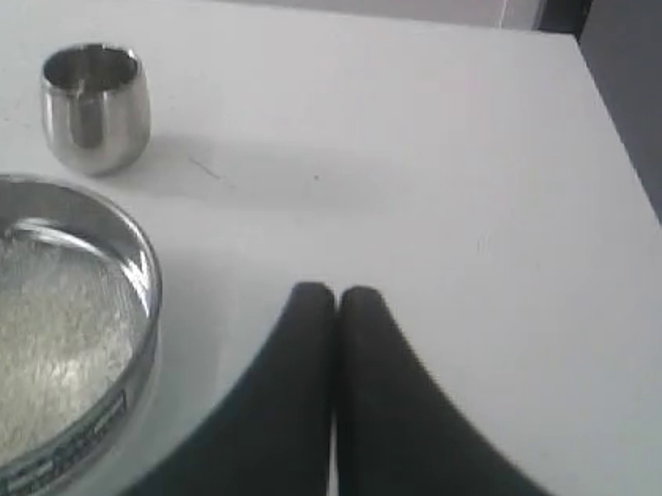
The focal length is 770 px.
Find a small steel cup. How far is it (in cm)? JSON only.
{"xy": [95, 98], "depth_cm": 54.7}
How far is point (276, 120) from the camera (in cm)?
67.3
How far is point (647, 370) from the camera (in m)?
0.48
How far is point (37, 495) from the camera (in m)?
0.38
